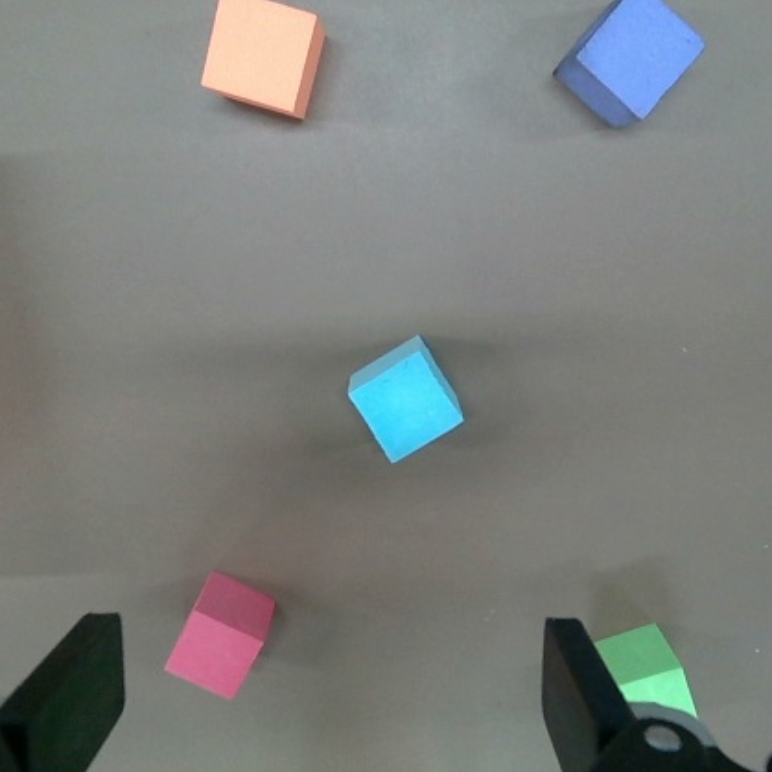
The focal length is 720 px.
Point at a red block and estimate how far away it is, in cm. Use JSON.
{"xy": [225, 631], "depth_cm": 53.9}
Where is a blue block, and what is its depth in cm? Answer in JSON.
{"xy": [640, 46], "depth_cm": 44.0}
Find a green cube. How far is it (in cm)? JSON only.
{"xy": [640, 658], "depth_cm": 56.8}
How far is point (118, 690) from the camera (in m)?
0.151
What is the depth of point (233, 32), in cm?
43.4
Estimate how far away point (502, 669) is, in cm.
61.1
